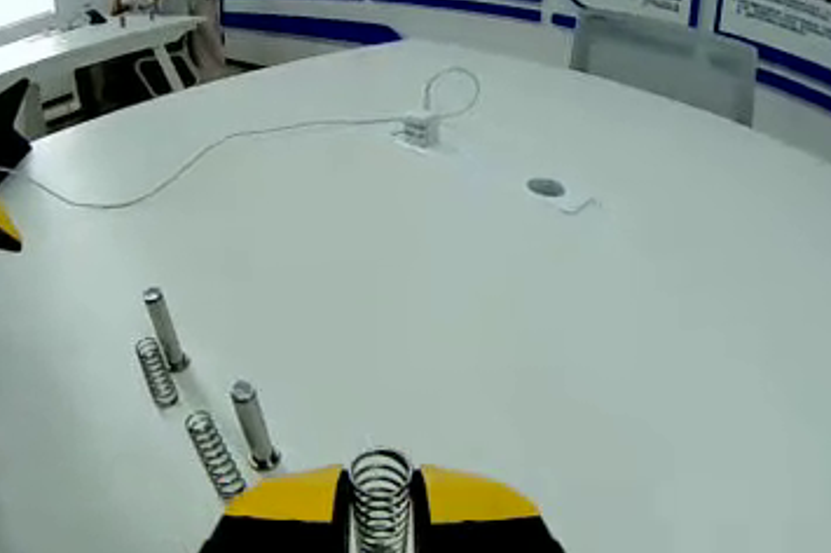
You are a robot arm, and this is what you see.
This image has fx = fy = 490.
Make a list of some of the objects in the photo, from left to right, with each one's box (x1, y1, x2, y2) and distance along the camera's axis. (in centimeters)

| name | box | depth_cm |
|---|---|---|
| gray mesh chair | [133, 35, 201, 98] | 231.7 |
| metal pin | [143, 286, 190, 373] | 26.4 |
| metal pin | [229, 380, 281, 471] | 19.8 |
| white power strip | [398, 110, 442, 150] | 56.1 |
| gray mesh chair | [569, 12, 758, 127] | 86.1 |

